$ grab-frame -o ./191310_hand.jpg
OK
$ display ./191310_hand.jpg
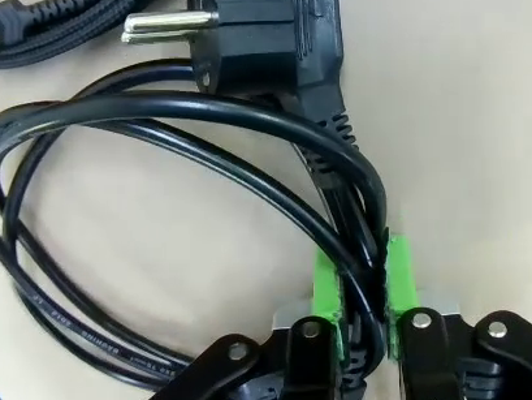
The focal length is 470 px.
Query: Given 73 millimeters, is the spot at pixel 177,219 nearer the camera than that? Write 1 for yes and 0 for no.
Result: 0
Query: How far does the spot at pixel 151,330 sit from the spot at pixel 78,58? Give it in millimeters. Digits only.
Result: 118
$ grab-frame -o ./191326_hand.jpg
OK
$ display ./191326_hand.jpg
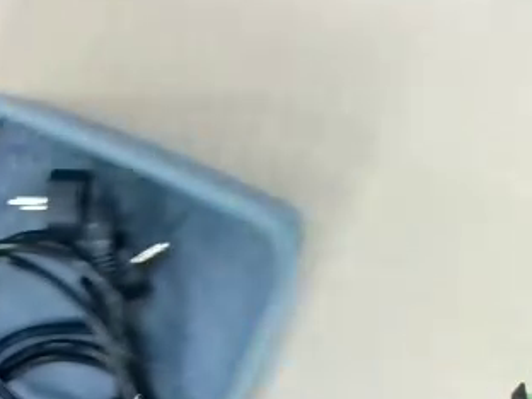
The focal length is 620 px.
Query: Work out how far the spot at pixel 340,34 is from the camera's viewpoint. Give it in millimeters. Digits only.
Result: 325
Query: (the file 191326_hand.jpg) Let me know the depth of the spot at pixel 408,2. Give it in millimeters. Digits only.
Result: 317
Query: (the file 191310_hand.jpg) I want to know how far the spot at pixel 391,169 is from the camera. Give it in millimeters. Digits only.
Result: 148
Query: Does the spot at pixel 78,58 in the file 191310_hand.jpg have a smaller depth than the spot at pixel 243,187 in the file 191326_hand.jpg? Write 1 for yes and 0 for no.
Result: 1
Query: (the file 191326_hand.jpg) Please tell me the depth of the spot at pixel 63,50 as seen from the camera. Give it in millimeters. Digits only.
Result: 356
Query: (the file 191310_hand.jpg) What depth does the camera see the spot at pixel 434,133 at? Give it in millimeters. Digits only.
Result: 140
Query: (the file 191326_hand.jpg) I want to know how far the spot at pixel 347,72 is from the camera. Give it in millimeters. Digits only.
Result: 326
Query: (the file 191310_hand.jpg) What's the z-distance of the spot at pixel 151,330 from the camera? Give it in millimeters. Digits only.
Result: 199
